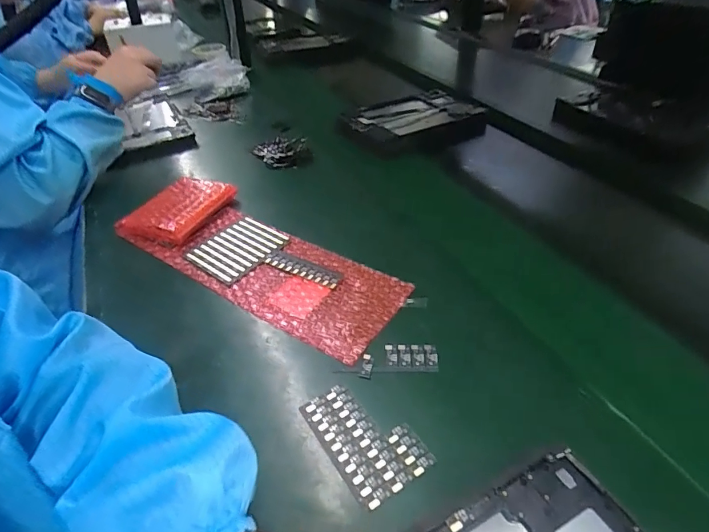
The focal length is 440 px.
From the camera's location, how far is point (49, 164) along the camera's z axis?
1.849 ft

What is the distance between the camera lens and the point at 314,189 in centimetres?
68.3

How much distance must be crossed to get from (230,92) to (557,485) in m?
0.885

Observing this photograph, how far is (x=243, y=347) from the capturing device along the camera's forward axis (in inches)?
16.37

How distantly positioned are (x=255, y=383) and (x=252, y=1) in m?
2.645

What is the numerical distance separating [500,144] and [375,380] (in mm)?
473

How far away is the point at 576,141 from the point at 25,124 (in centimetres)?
85.0

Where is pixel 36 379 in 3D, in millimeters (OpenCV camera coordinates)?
(-207, 74, 286)

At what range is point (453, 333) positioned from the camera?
1.329ft

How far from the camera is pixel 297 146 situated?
2.262 ft

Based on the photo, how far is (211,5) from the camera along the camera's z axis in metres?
1.738

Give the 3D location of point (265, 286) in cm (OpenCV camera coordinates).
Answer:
(-9.5, 2.2, 46.9)

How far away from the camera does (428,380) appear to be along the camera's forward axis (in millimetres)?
375

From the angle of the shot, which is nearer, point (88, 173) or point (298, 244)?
point (298, 244)

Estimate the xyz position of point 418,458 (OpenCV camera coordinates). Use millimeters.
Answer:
(47, 141, 324)

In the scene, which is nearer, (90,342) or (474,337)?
(90,342)

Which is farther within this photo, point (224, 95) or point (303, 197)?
point (224, 95)

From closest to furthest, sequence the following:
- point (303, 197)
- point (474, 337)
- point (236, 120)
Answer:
point (474, 337) < point (303, 197) < point (236, 120)

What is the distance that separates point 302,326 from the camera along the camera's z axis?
0.428 m

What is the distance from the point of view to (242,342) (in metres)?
0.420

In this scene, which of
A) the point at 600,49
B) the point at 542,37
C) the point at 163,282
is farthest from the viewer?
the point at 542,37

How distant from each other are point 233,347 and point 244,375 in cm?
3.5

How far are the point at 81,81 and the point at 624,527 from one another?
79.9 centimetres
